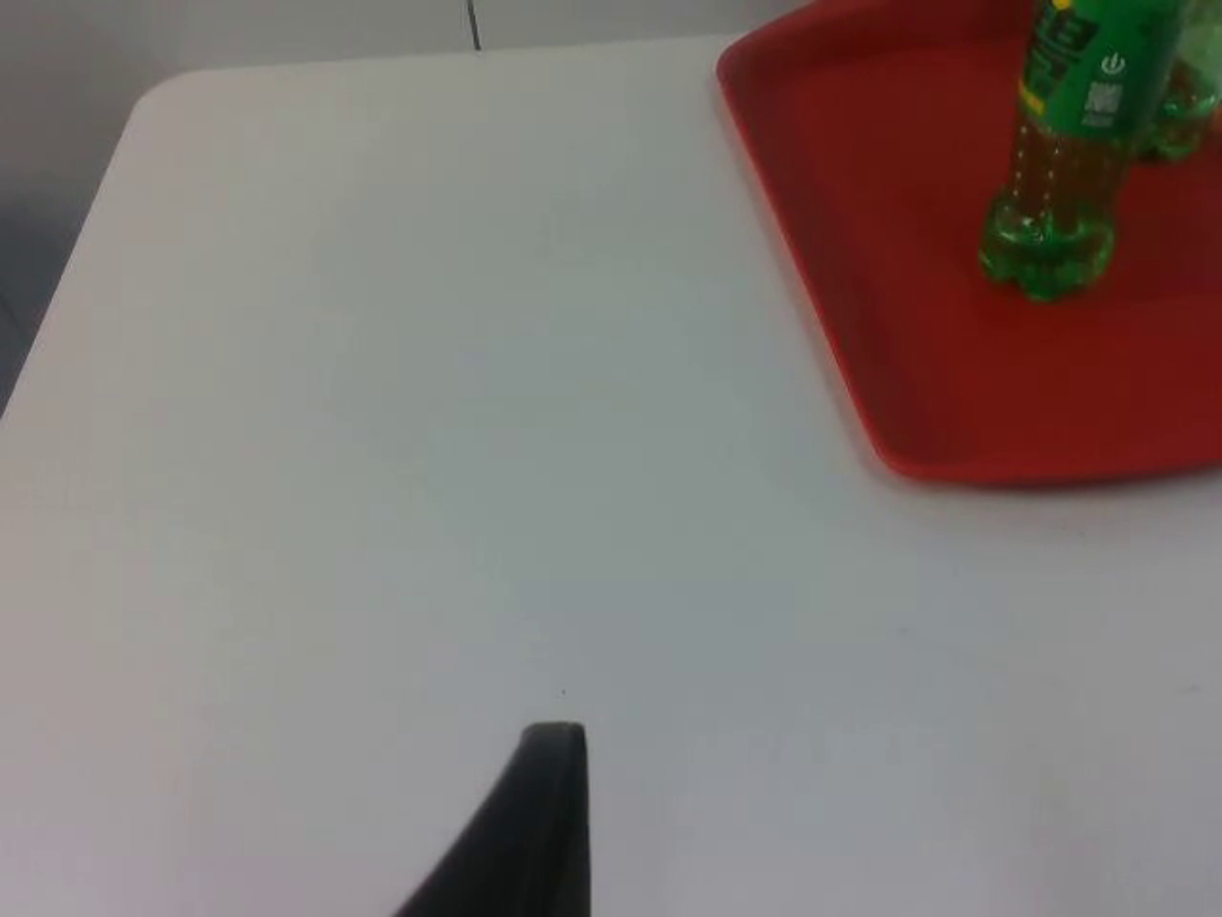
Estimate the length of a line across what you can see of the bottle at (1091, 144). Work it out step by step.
Real size ~ 4.9 cm
Endpoints: (1016, 127), (1133, 155)
Size in the image = sqrt((1133 - 1016)**2 + (155 - 127)**2) = 120 px
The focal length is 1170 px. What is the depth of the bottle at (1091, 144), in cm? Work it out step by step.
Depth = focal length * real size / size in the image = 1170 * 4.9 / 120 = 47.8 cm
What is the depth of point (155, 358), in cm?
57.4
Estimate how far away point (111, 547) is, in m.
0.500
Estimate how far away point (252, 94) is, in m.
0.719
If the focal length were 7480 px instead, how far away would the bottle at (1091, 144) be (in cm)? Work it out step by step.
Depth = focal length * real size / size in the image = 7480 * 4.9 / 120 = 305.4 cm
